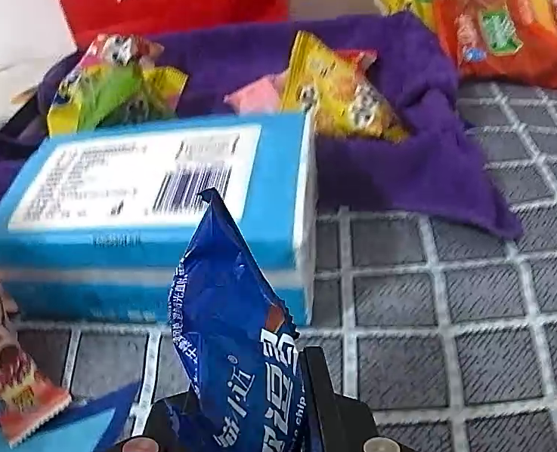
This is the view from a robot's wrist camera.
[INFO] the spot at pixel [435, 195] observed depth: 22.8 cm
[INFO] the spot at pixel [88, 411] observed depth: 18.0 cm
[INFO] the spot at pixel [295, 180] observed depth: 18.3 cm
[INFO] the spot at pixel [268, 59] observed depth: 38.9 cm
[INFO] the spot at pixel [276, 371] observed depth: 8.9 cm
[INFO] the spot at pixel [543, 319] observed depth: 18.2 cm
